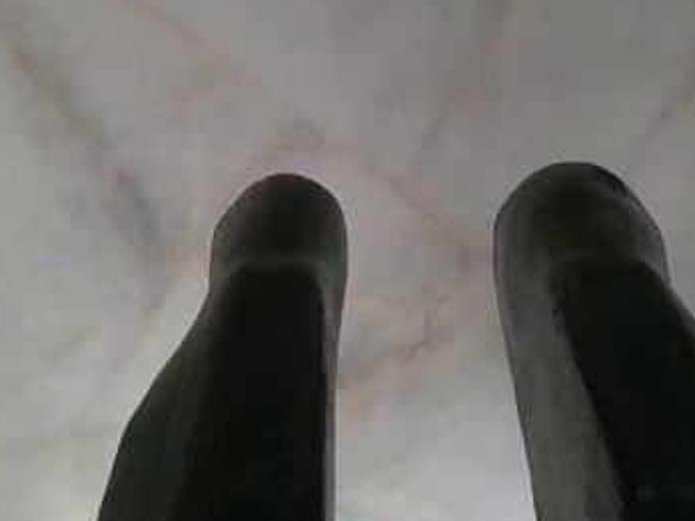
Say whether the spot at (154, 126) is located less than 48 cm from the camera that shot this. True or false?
False

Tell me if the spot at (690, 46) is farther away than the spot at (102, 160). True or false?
False

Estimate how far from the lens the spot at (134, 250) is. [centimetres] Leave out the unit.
67.1

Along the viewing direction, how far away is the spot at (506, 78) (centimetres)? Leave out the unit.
60.2

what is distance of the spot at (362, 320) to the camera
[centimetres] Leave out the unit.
64.8

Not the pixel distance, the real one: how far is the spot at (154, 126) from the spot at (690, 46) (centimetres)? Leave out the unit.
41.2

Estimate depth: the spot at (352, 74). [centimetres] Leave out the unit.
62.1

